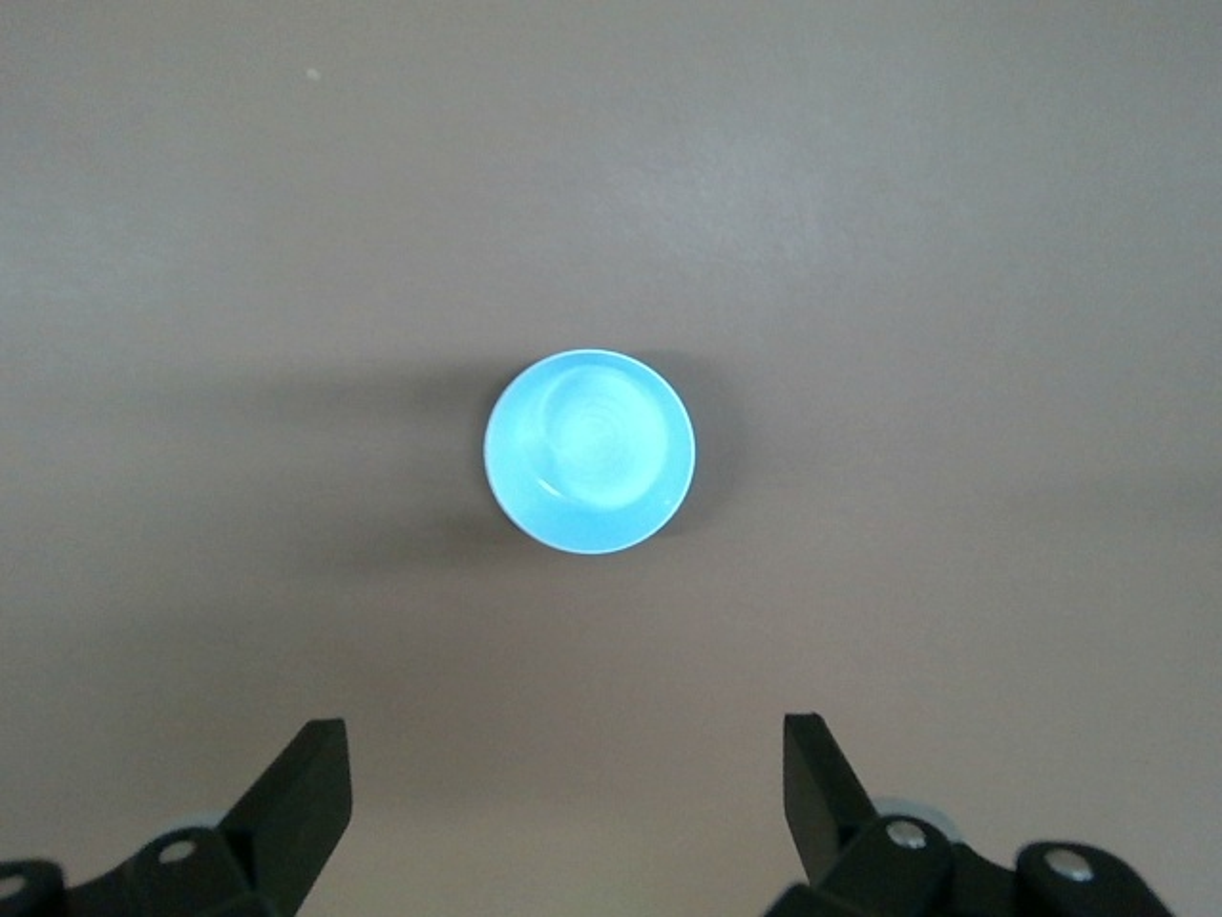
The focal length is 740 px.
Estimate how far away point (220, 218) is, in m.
0.44
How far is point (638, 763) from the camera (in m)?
0.52
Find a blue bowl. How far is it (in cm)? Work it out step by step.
Position in the image: (589, 451)
Edge pixels: (484, 451), (695, 451)
Size in the image = 695 − 484 = 211 px
Real size ≈ 12.4 cm
Distance = focal length × real size / size in the image = 740 × 12.4 / 211 = 43.5 cm
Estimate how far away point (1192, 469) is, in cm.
46.4
